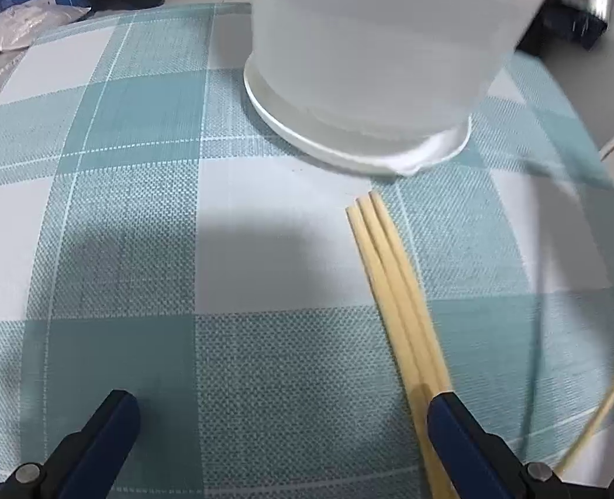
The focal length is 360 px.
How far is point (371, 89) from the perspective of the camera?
0.361 ft

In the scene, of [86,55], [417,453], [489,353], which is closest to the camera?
[417,453]

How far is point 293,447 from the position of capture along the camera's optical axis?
0.349 feet

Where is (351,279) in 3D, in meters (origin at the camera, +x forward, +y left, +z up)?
(0.136, -0.017, -0.011)

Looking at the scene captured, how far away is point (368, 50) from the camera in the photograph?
0.314 feet

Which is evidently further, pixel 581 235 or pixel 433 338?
pixel 581 235

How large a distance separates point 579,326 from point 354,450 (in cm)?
13.3

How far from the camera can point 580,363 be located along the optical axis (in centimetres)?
13.4

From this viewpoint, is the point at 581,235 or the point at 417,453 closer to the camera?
the point at 417,453

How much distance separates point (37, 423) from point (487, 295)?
18.9 cm

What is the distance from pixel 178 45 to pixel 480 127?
0.626 ft

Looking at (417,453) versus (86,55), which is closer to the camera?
(417,453)

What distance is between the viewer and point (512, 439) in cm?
11.5

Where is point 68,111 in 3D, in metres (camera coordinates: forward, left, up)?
(0.159, 0.129, 0.083)

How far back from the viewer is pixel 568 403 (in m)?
0.12

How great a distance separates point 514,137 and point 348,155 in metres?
0.13

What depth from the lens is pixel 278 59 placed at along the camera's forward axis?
0.12 metres

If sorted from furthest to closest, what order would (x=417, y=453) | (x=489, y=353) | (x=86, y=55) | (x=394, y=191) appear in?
1. (x=86, y=55)
2. (x=394, y=191)
3. (x=489, y=353)
4. (x=417, y=453)

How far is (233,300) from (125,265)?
0.04m

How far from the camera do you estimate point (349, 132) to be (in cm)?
13.5

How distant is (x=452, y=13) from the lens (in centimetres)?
7.7

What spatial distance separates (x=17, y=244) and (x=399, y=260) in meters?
0.17

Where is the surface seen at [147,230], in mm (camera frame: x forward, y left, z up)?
(134, 63, 9)
